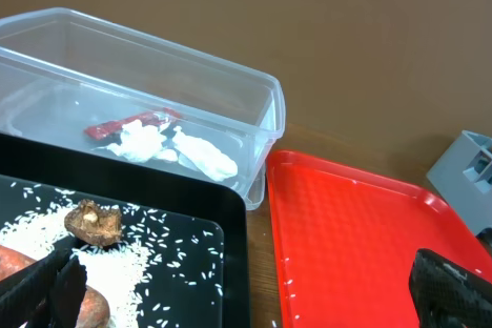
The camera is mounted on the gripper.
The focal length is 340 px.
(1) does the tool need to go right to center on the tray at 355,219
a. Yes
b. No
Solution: a
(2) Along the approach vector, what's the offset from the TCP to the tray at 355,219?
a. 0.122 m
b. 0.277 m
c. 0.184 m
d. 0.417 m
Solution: b
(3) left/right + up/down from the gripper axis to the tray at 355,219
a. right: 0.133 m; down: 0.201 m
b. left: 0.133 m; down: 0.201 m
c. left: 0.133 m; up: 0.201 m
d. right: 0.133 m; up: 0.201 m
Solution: a
